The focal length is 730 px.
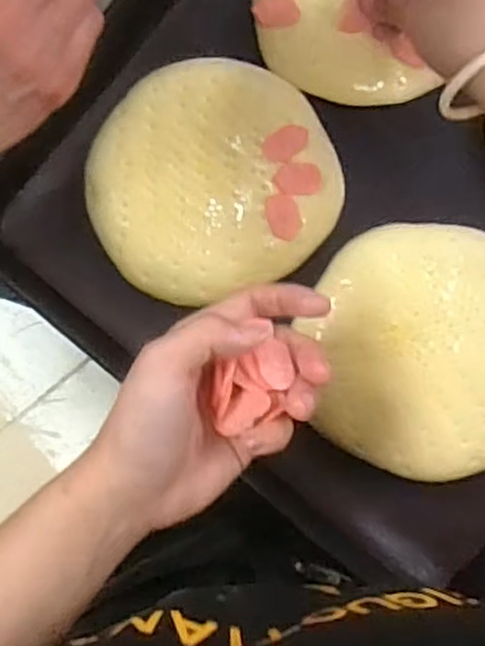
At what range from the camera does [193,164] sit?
45.4 cm

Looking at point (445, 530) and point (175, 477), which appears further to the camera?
point (445, 530)

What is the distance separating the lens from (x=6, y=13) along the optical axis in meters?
0.307

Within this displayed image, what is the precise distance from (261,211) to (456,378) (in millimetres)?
155

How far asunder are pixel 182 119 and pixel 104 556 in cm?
26.4

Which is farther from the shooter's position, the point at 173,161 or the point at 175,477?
the point at 173,161

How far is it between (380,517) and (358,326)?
0.118 meters

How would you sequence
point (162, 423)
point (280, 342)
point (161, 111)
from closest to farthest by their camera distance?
1. point (162, 423)
2. point (280, 342)
3. point (161, 111)

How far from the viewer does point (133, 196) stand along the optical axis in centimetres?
45.5

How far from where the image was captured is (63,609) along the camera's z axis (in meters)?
0.313

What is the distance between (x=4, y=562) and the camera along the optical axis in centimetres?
30.5

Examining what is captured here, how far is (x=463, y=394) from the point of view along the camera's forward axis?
1.496ft

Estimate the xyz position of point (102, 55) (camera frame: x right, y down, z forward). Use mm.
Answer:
(-88, -169, 448)

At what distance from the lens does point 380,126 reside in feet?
1.573

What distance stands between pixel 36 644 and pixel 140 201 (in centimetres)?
25.9

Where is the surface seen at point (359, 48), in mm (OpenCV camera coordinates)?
(73, -172, 459)

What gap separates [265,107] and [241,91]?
0.062 ft

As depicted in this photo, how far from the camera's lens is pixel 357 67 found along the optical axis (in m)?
0.465

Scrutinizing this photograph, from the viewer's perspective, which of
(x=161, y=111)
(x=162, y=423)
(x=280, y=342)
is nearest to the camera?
(x=162, y=423)

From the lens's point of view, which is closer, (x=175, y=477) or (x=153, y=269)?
(x=175, y=477)

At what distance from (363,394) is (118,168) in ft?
0.681

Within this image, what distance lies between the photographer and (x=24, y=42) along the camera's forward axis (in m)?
0.317

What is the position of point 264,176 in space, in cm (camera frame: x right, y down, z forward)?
(1.3, -9.1, 45.2)
